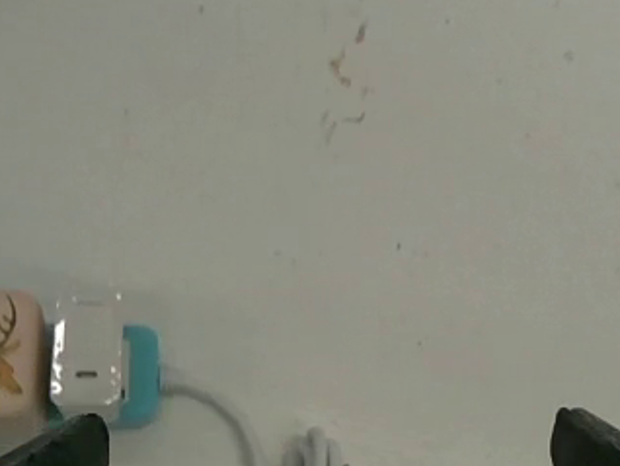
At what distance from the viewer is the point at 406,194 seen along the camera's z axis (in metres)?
0.493

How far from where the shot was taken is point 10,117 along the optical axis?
0.457 m

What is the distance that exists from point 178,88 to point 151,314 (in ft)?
0.477

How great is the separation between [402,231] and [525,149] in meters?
0.117

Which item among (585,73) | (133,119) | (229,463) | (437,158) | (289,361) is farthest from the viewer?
(585,73)

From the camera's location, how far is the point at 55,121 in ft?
1.512

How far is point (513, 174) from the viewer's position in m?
0.518

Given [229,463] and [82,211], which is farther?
[82,211]

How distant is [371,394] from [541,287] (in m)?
0.140

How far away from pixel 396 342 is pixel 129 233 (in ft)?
0.553

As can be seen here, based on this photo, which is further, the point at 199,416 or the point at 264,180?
the point at 264,180

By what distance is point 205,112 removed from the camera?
19.06 inches

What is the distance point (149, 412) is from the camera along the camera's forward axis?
15.25 inches

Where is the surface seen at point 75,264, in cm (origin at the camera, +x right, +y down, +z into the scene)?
(-12.9, 1.8, 43.2)

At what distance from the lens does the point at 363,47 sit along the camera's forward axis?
52.8cm

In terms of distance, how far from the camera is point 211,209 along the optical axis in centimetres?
46.1

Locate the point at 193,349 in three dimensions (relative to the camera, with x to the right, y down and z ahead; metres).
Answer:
(-0.064, 0.066, 0.428)

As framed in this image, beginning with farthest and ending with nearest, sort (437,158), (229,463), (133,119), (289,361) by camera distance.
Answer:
1. (437,158)
2. (133,119)
3. (289,361)
4. (229,463)

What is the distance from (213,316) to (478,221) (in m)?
0.185

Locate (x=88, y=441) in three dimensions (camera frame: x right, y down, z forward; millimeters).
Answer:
(-40, 38, 139)

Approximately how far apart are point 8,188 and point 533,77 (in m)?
0.359

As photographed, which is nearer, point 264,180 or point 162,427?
point 162,427

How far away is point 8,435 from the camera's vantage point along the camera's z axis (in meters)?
0.346
